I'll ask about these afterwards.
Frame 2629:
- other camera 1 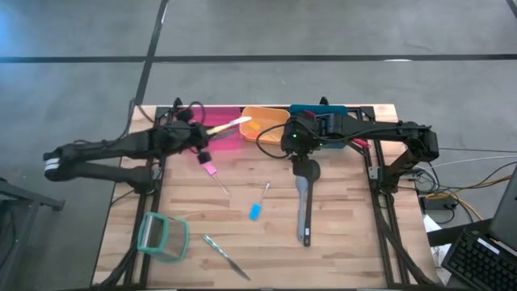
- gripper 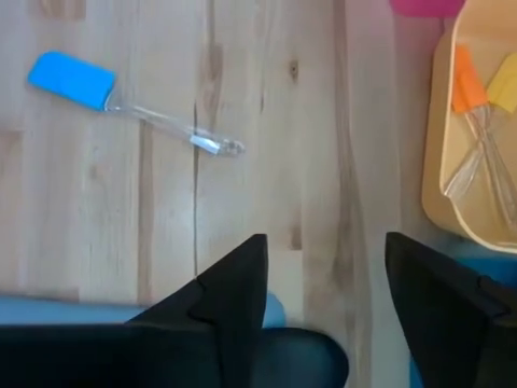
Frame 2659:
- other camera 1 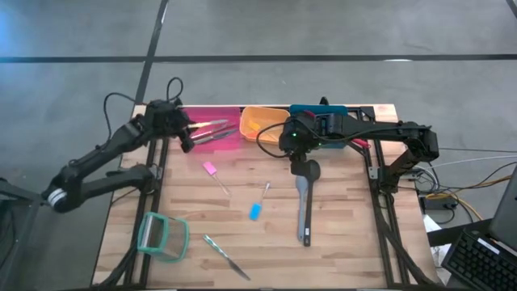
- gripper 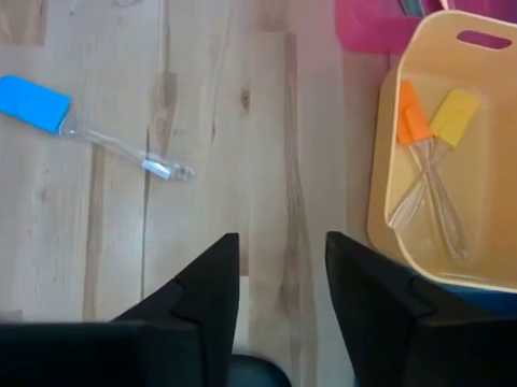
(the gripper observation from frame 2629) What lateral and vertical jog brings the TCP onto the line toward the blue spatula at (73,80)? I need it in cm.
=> 18.9 cm left and 4.2 cm up, roughly.
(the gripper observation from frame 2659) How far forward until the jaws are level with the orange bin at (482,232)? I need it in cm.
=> 19.5 cm.
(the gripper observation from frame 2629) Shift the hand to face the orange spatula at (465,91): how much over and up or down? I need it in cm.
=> Just 13.8 cm right and 3.0 cm up.
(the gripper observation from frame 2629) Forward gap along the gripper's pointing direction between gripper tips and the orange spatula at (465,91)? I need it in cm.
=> 22.9 cm.
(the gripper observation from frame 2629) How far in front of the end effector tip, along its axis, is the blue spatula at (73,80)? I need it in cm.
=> It's 19.2 cm.
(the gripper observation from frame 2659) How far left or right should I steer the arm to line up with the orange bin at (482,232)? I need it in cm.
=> Maybe 20.1 cm right.
